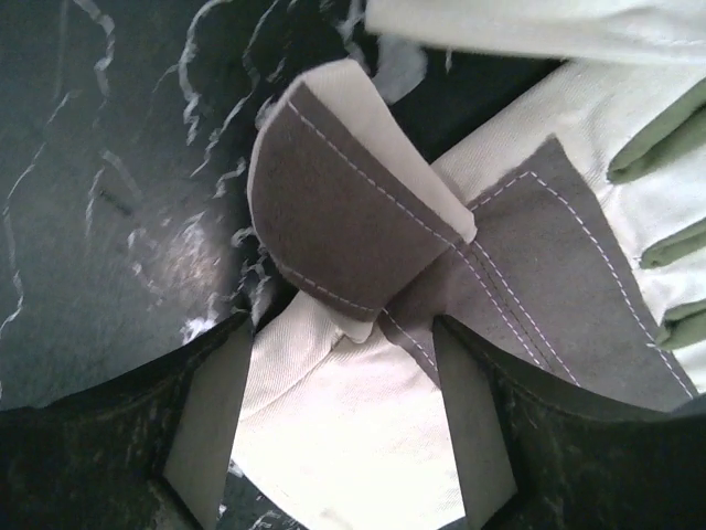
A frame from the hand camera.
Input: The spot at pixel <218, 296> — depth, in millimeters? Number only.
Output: 148
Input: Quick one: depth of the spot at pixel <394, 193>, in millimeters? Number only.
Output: 128
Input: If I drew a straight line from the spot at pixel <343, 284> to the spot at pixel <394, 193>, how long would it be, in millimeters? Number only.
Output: 34
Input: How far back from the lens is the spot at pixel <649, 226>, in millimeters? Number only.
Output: 134
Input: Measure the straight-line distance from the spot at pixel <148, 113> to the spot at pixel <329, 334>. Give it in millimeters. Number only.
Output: 90
